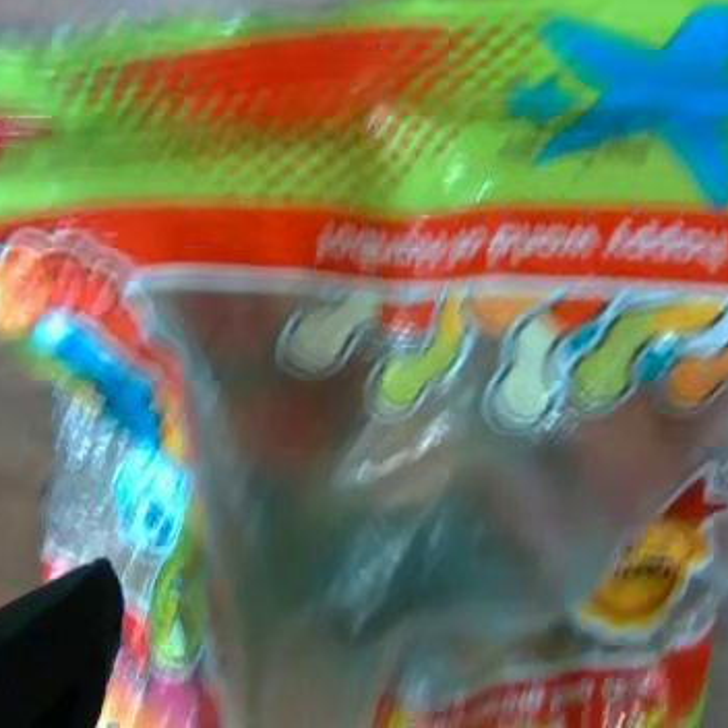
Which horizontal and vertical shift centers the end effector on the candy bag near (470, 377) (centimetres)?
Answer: Shift it 0.4 centimetres to the right and 2.5 centimetres up.
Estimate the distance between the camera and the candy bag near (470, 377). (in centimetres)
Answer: The depth is 10.3 centimetres.
